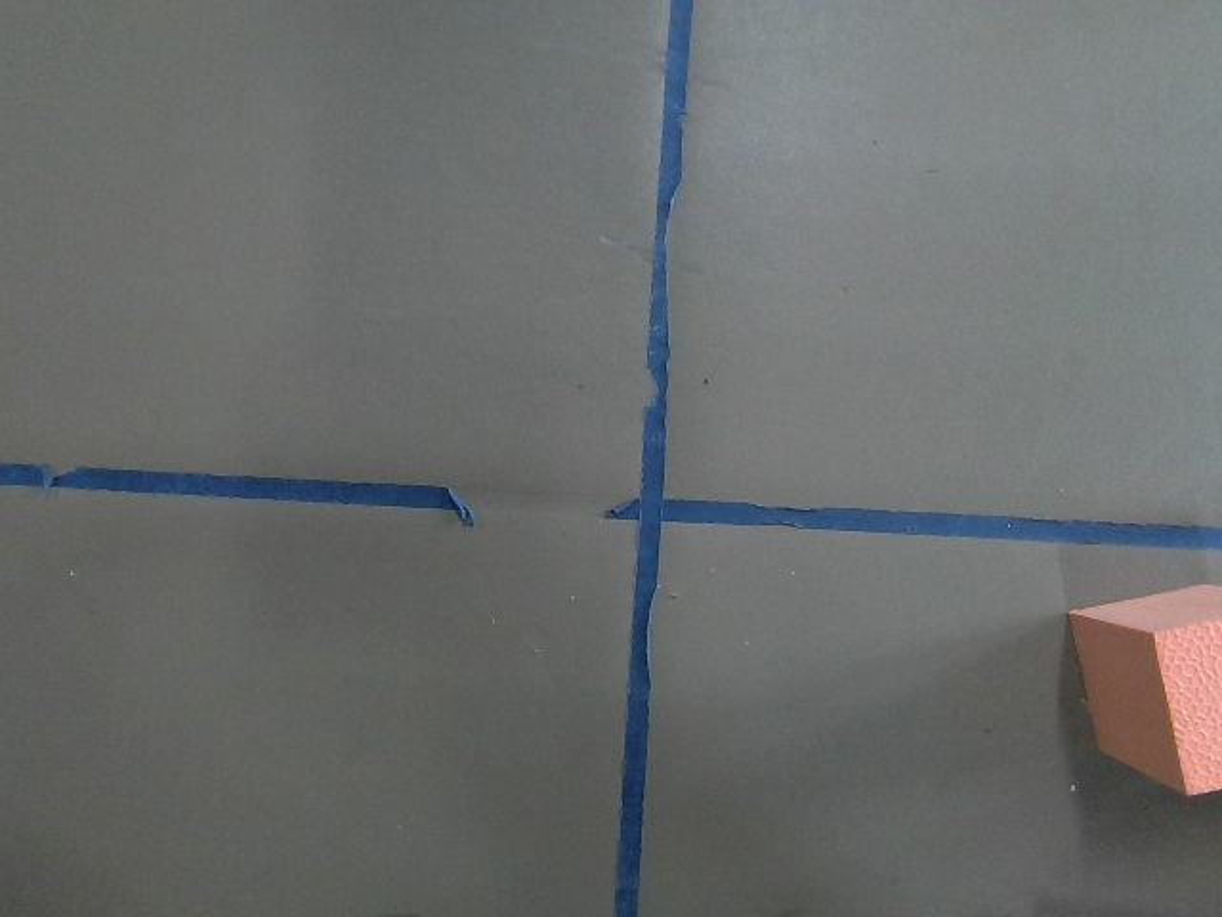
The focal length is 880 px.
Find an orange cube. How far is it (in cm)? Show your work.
Pixel: (1148, 650)
Edges: (1145, 597), (1145, 774)
Apparent span = 774 - 597 = 177 px
Actual span ≈ 7.0 cm
Distance = focal length · actual span / apparent span = 880 · 7.0 / 177 = 34.8 cm
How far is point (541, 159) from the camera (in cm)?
39.3
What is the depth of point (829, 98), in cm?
39.1
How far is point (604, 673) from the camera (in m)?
0.384
